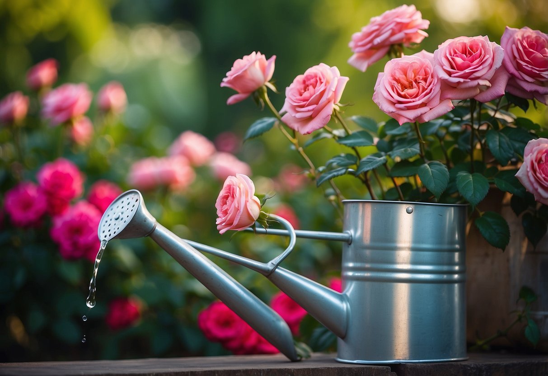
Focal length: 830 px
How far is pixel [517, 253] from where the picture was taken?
Roughly 40.9 in.
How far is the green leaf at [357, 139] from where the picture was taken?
Roughly 39.5 in.
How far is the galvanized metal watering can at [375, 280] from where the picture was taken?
Roughly 37.0 in.
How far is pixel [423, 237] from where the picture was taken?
Roughly 37.3 in.
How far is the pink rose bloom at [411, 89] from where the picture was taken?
Roughly 35.7 in.
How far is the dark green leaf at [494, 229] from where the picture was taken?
Roughly 37.9 in.
